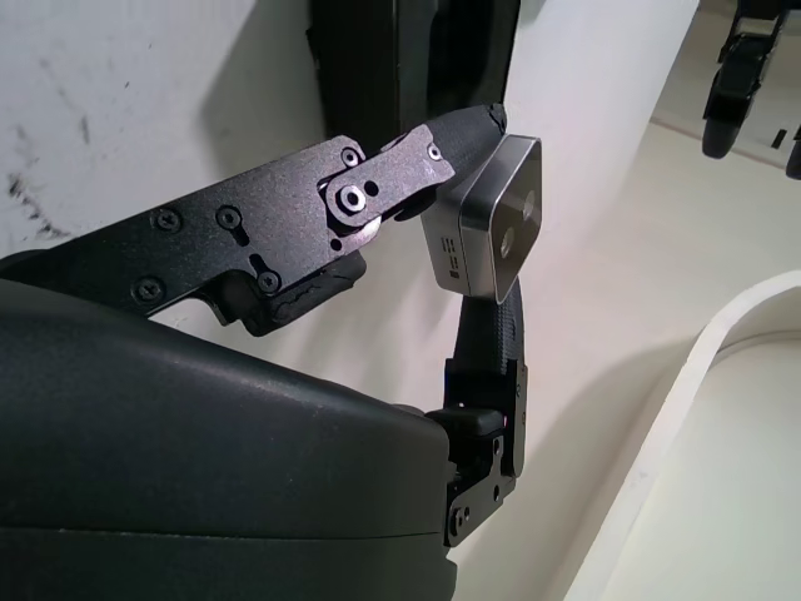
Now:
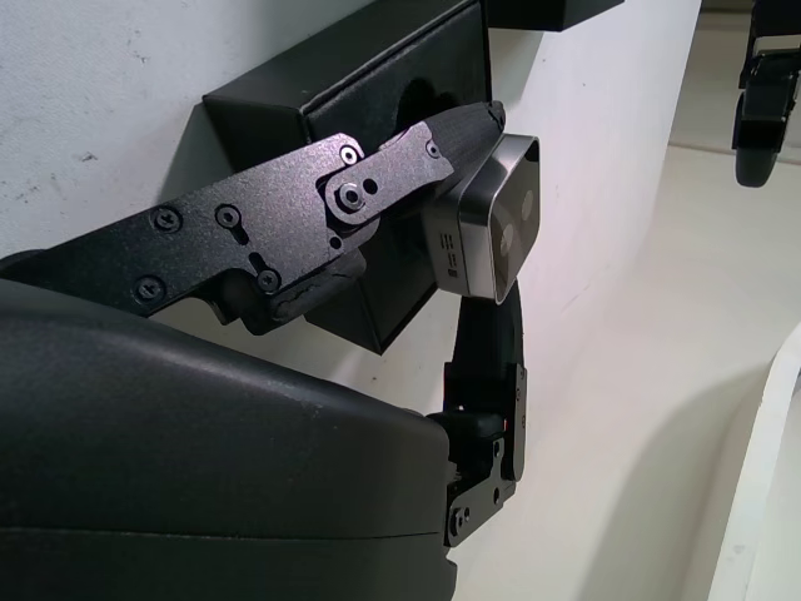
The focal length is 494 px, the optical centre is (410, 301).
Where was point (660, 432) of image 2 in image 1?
[594, 381]
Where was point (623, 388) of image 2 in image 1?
[569, 339]
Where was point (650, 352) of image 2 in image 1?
[598, 310]
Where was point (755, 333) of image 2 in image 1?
[692, 307]
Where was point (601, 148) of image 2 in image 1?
[592, 98]
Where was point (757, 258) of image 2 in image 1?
[708, 241]
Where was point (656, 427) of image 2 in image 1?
[591, 377]
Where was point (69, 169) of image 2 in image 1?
out of view
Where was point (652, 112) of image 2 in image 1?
[642, 77]
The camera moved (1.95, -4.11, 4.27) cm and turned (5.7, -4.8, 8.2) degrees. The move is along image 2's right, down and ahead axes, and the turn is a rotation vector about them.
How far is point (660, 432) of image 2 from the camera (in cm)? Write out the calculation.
In image 1: (594, 381)
Lens distortion: small
Corrected for the turn = (594, 381) rotated by (-5.7, 4.8, -8.2) degrees = (661, 404)
Parallax in y = 404 - 432 = -28 px
Pixels from centre = 404 - 301 = 103 px
Depth = (focal length * move down - pixels from centre * move ahead) / parallax = (494 * (-4.11) - 103 * 4.27) / (-28) = (-2030.34 - 439.81) / (-28) = -2470.15 / (-28) = 88.2 cm
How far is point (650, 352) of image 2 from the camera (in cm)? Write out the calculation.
In image 1: (598, 310)
Lens distortion: small
Corrected for the turn = (598, 310) rotated by (-5.7, 4.8, -8.2) degrees = (651, 329)
Parallax in y = 329 - 352 = -23 px
Pixels from centre = 329 - 301 = 28 px
Depth = (focal length * move down - pixels from centre * move ahead) / parallax = (494 * (-4.11) - 28 * 4.27) / (-23) = (-2030.34 - 119.56) / (-23) = -2149.9 / (-23) = 93.5 cm
